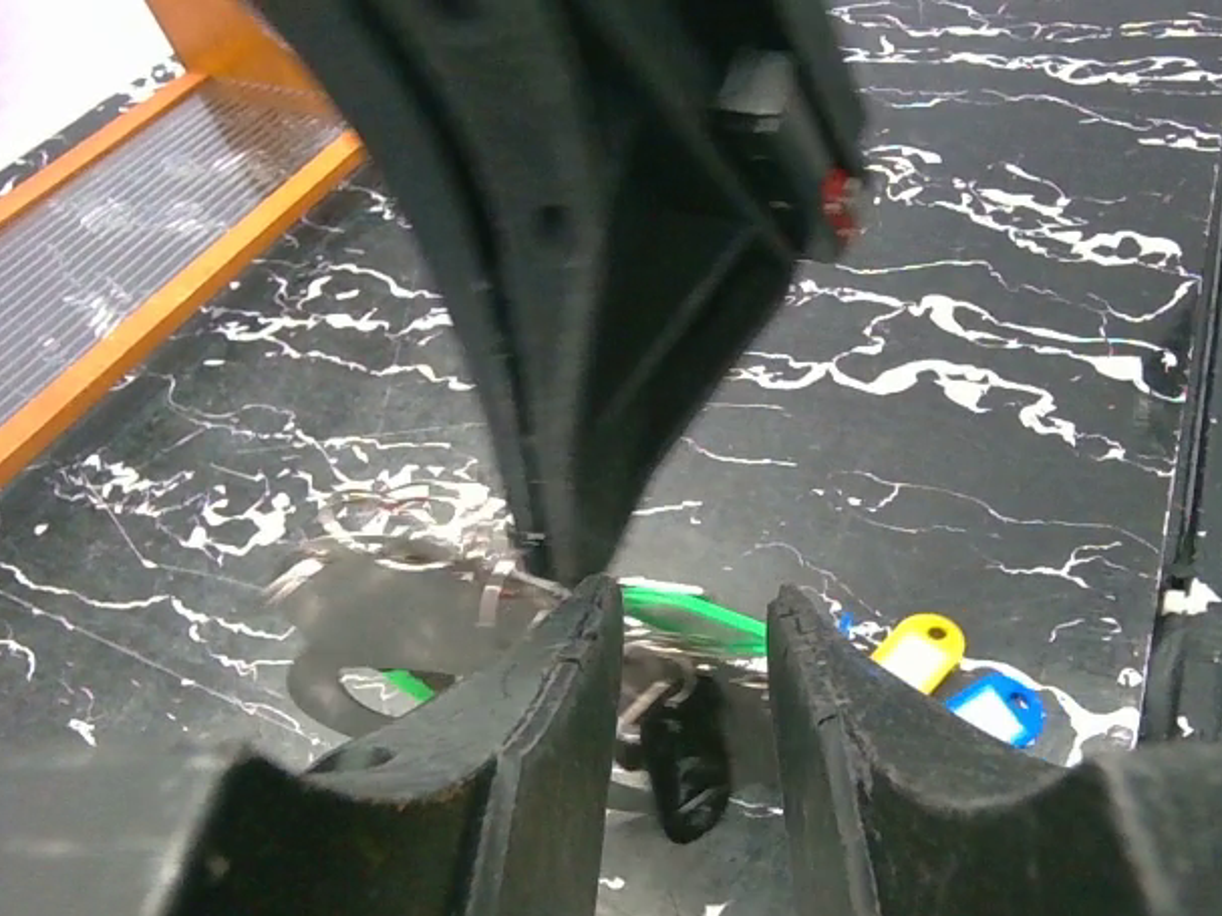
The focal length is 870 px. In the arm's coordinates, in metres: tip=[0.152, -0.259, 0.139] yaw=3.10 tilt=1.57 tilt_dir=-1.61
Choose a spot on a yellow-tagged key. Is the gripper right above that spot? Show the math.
Yellow-tagged key: at (919, 653)
Going straight down, the gripper lands at: (741, 837)
Gap right in the picture ≈ 0.057 m
Gap up in the picture ≈ 0.050 m
Picture right, in the arm's axes = (cos(yaw), sin(yaw)) = (cos(3.10), sin(3.10)) = (-0.999, 0.042)
Picture up, in the arm's axes = (-sin(yaw), cos(yaw)) = (-0.042, -0.999)
Move = gap right × picture right + gap up × picture up = 0.057 × (-0.999, 0.042) + 0.050 × (-0.042, -0.999) = (-0.059, -0.048) m
New position = tip + move = (0.152, -0.259) + (-0.059, -0.048) = (0.093, -0.307) m
Length of the move = √((-0.059)² + (-0.048)²) = 0.076 m
Lined up (within 0.02 m)? 0.076 ≥ 0.02, so no
